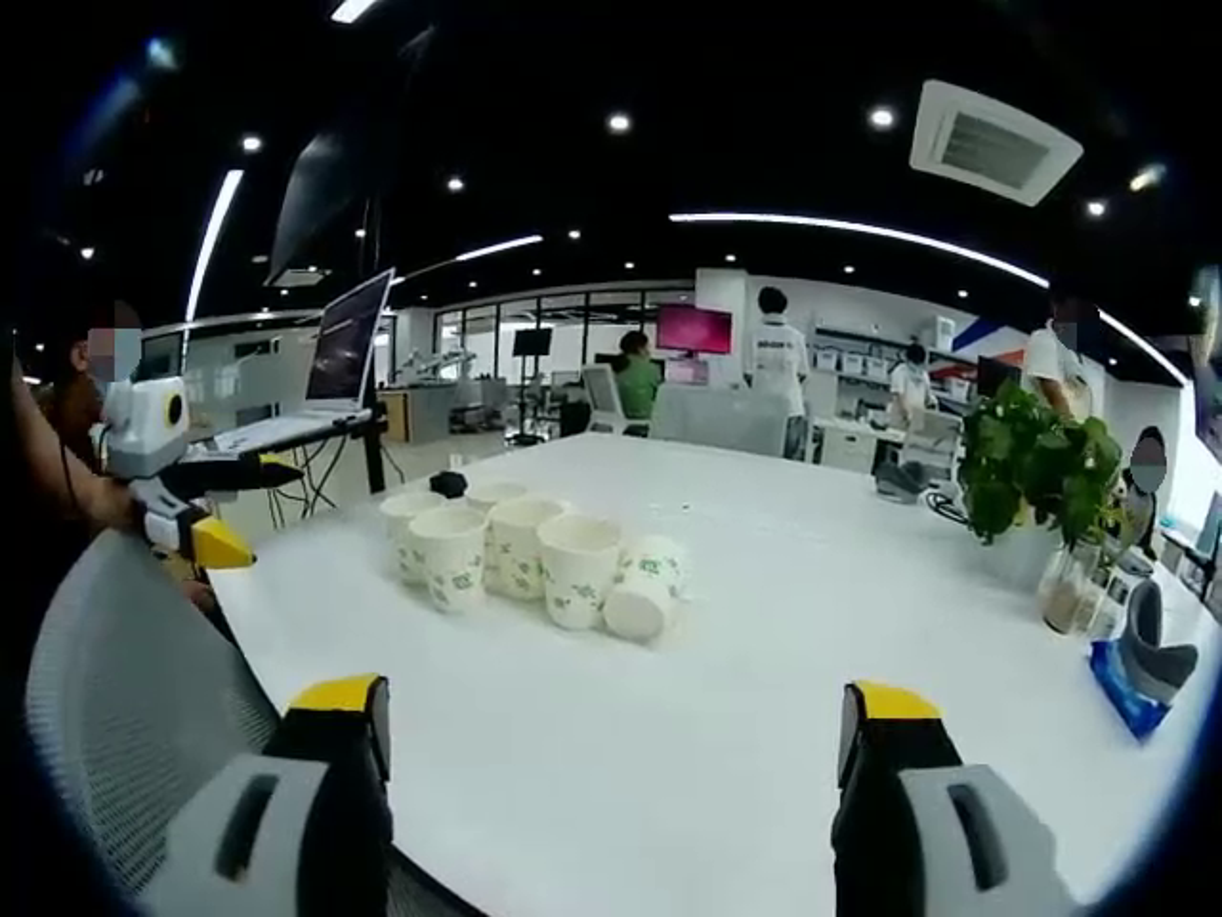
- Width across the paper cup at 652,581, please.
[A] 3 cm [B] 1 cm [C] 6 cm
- C
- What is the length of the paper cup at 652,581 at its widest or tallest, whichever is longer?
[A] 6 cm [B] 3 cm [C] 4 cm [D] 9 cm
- D
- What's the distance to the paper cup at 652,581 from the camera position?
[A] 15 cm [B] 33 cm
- B
